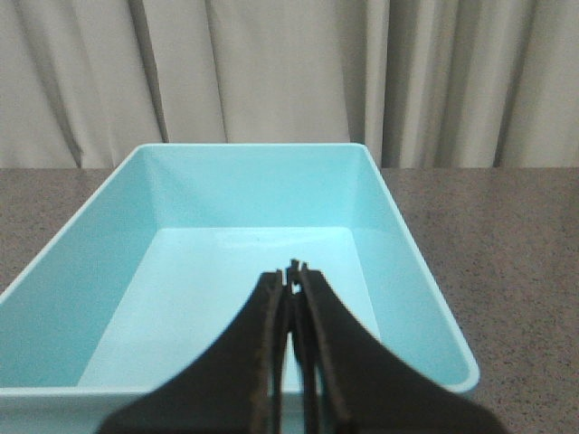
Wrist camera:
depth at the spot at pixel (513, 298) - 15.8 inches
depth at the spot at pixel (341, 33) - 23.7 inches
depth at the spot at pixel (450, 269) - 17.5 inches
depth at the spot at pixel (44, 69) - 24.5 inches
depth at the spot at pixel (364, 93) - 25.4 inches
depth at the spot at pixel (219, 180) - 19.1 inches
